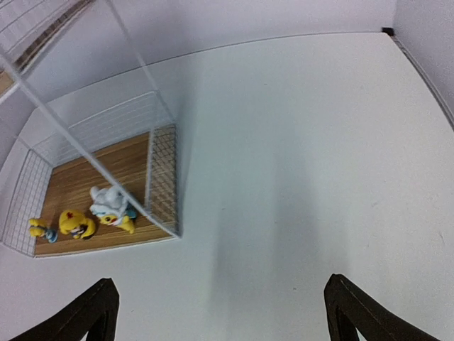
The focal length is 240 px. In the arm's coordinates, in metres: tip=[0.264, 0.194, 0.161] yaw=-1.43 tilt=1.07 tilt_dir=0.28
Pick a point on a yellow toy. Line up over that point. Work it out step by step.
Yellow toy: pixel (73, 222)
Where the gripper would land: (261, 305)
Error right in the image: about -0.224 m
Error up in the image: about 0.089 m
Image right, in the arm's axes = (cos(yaw), sin(yaw)) = (cos(-1.43), sin(-1.43)) = (0.140, -0.990)
Image up, in the arm's axes = (-sin(yaw), cos(yaw)) = (0.990, 0.140)
Move = error right * image right + error up * image up = -0.224 * (0.140, -0.990) + 0.089 * (0.990, 0.140) = (0.057, 0.234) m
New position = tip + move = (0.264, 0.194) + (0.057, 0.234) = (0.321, 0.428) m
Length of the move = sqrt(0.057^2 + 0.234^2) = 0.241 m
Lined up before moving (within 0.02 m)? 0.241 >= 0.02, so no
